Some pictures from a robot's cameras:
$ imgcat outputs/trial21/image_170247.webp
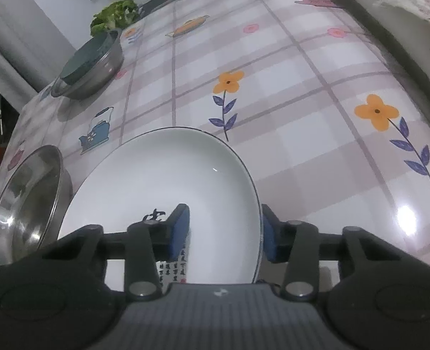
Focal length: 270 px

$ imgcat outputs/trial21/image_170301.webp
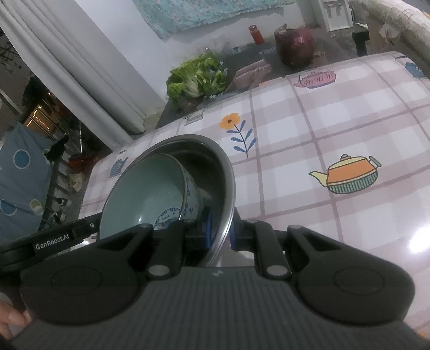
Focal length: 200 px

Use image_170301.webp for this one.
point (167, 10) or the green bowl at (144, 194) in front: The green bowl at (144, 194)
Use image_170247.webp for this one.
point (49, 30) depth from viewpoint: 134.8 cm
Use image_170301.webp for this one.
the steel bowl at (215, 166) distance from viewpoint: 16.1 cm
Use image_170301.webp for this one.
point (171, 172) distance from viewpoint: 18.2 cm
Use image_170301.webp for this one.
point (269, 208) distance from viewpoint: 20.1 cm
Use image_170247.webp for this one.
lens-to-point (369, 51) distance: 20.8 cm
